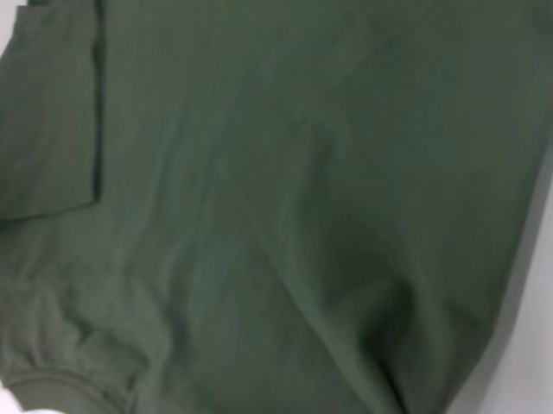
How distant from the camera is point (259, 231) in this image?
0.286 meters

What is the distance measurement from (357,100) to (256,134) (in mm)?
65

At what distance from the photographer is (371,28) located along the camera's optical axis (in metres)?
0.272

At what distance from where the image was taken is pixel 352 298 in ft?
0.802

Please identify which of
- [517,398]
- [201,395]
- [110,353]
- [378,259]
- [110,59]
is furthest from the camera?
[110,59]

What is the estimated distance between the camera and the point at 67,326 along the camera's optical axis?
36.1 centimetres

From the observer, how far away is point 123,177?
1.197 feet

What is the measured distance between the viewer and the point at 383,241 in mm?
242

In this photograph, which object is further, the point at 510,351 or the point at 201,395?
the point at 201,395

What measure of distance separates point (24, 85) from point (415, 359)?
410 millimetres

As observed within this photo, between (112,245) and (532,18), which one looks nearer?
(532,18)

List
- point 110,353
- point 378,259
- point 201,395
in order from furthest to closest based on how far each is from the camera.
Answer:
point 110,353 → point 201,395 → point 378,259

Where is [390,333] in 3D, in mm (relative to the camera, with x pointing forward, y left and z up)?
(230, -48, -55)

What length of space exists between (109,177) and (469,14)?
0.841ft

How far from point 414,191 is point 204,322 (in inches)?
5.41

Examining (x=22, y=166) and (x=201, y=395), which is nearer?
(x=201, y=395)

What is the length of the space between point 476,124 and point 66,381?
30.1cm

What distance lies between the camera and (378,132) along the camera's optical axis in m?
0.257

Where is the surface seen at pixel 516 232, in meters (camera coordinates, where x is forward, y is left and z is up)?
(0.211, -0.093, -0.010)

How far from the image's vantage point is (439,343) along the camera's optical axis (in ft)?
0.714

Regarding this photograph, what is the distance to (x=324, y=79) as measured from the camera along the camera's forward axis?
283 mm

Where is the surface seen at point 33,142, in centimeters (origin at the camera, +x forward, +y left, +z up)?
(44.0, 20.7, 5.5)

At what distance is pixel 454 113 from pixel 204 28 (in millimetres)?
188
